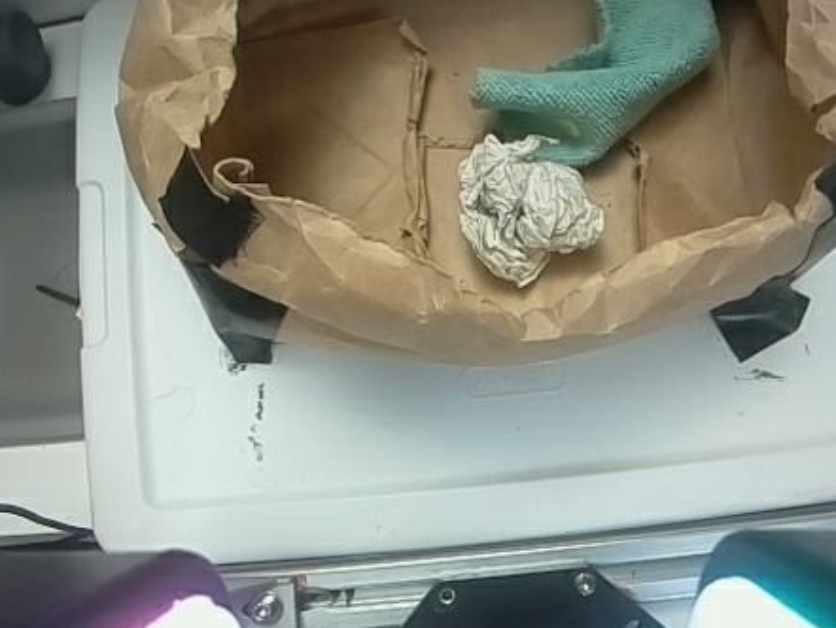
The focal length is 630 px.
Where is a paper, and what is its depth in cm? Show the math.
Location: (522, 210)
Edges: (483, 142), (550, 252)
Size in the image = √((550 − 483)² + (252 − 142)²) = 129 px
True size ≈ 5.6 cm
Distance from the camera = focal length × true size ÷ size in the image = 630 × 5.6 ÷ 129 = 27.3 cm
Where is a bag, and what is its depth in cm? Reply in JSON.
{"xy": [360, 277], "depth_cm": 16.9}
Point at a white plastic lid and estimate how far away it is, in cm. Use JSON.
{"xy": [515, 418], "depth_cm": 28.8}
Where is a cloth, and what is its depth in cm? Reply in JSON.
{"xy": [627, 40], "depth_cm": 28.0}
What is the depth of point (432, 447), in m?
0.289
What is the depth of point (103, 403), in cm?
29.8
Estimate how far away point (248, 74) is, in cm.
30.7
